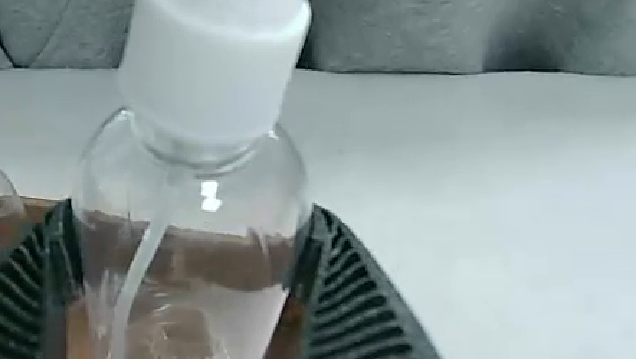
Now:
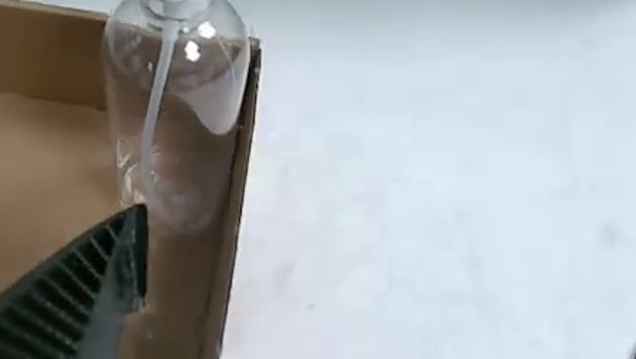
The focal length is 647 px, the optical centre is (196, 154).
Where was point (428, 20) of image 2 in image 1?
[493, 151]
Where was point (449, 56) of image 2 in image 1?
[524, 184]
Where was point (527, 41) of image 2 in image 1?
[602, 155]
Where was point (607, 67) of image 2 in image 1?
out of view
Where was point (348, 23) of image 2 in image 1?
[412, 167]
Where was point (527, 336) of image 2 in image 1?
out of view
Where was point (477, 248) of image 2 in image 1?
out of view
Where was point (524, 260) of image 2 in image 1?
out of view
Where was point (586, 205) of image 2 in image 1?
out of view
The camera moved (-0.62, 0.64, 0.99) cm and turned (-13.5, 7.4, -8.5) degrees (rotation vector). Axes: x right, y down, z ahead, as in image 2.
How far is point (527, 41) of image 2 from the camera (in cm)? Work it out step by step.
Match in image 1: (602, 155)
Lens distortion: small
With the camera's turn undone = (602, 155) rotated by (13.5, -7.4, 8.5) degrees = (506, 57)
Parallax in x = 506 − 527 = -21 px
Pixels from centre = 506 − 196 = 310 px
Depth = (focal length × move right − pixels from centre × move ahead) ÷ parallax = (647 × (-0.62) − 310 × 0.99) ÷ (-21) = (-401.14 − 306.9) ÷ (-21) = -708.04 ÷ (-21) = 33.7 cm
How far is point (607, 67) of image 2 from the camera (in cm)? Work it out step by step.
Match in image 1: out of view, so can't triangulate
Depth ≈ 32.1 cm
